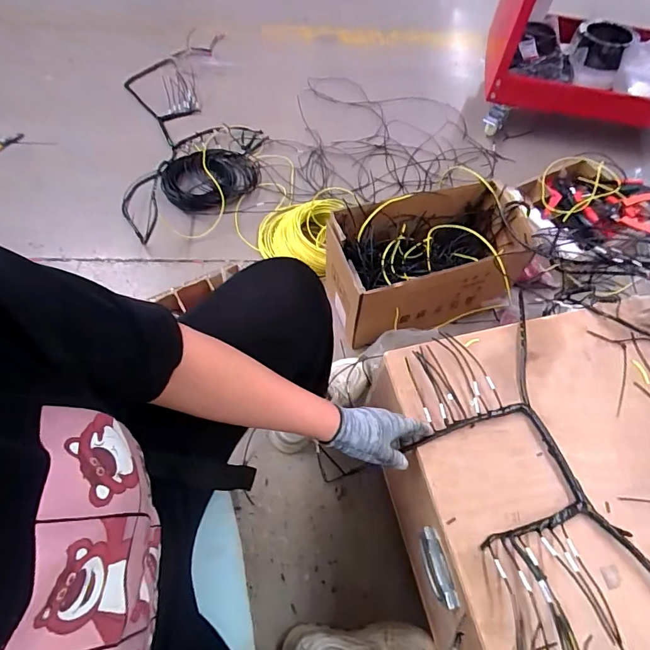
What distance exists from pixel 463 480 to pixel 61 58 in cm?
172.8

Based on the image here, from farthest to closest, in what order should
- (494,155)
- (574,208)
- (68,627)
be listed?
1. (494,155)
2. (574,208)
3. (68,627)

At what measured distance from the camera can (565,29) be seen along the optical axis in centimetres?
134.6

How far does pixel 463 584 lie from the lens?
530 millimetres

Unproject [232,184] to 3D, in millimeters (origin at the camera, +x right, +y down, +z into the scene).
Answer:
(-255, -388, 1180)

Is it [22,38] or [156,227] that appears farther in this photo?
[22,38]

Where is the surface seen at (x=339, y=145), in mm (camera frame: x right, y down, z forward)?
(46, -556, 1319)

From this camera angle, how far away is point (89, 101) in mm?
1386

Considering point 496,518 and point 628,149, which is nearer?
point 496,518

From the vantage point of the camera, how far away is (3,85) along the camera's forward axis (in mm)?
1308

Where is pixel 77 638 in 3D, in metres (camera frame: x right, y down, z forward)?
(-0.130, 0.165, 0.224)

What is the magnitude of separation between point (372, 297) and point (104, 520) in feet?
2.040

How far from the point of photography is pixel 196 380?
0.430 meters

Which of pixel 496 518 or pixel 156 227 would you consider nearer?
pixel 496 518

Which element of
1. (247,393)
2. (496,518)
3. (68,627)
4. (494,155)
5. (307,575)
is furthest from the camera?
(494,155)

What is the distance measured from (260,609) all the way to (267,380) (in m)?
0.519

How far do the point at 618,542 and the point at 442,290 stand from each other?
0.512m

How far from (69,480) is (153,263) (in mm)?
930

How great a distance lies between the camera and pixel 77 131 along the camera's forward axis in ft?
4.396

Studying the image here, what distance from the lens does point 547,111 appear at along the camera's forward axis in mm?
1308

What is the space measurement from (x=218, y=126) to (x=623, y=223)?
1.139 m

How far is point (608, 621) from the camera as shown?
1.504 feet

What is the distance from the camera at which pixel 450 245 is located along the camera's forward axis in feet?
3.181
